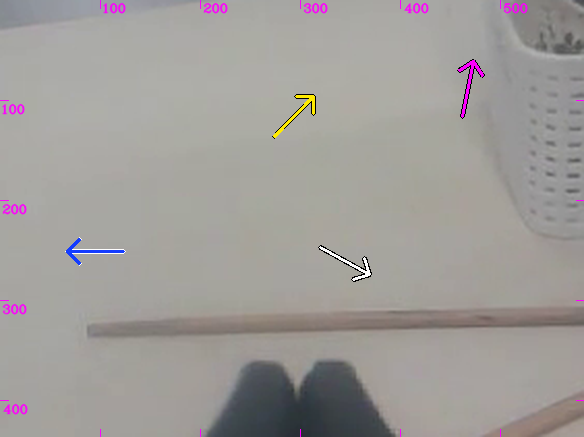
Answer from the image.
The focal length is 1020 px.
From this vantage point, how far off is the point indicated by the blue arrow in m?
0.466 metres.
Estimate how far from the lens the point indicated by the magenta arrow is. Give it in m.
0.578 metres.
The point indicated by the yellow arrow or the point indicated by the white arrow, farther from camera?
The point indicated by the yellow arrow.
